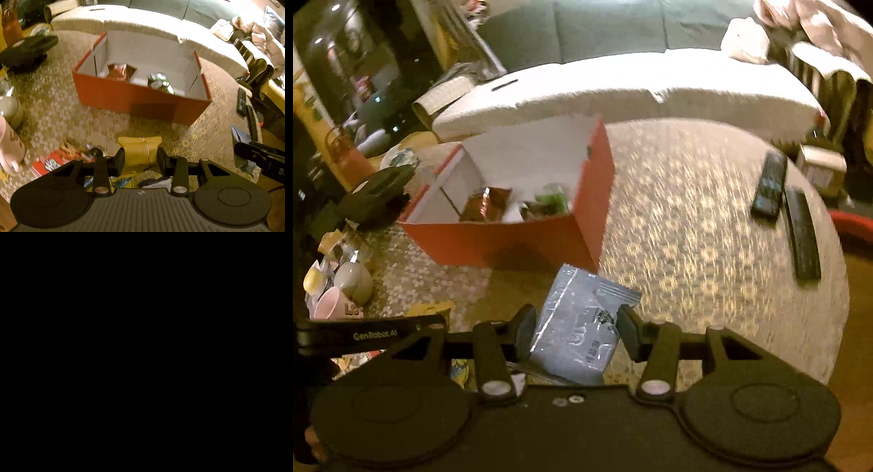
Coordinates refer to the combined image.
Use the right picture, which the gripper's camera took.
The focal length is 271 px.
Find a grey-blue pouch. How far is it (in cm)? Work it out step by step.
Position in the image: (579, 327)
Opposite edges: (540, 311), (616, 344)
Size in pixels = sqrt((616 - 540)^2 + (344 - 311)^2) = 83 px
Actual size ≈ 4.2 cm
Depth = focal length * actual size / size in pixels = 271 * 4.2 / 83 = 13.7 cm
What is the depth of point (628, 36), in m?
1.107
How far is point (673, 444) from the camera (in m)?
0.039
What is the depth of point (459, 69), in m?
1.362
